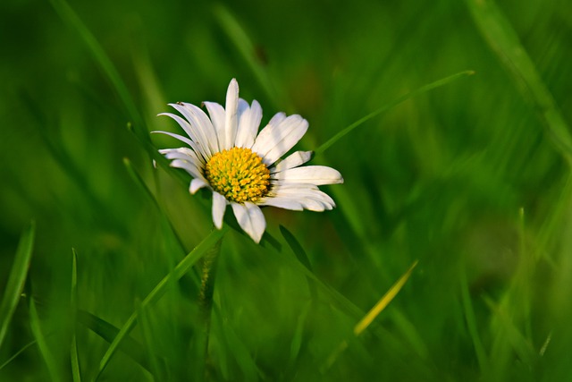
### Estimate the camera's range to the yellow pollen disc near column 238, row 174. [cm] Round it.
12

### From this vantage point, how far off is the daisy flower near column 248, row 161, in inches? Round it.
5

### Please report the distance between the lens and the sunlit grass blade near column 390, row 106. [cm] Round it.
13

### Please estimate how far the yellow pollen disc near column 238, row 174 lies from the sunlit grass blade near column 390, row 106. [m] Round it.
0.02

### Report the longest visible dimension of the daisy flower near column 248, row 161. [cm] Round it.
2

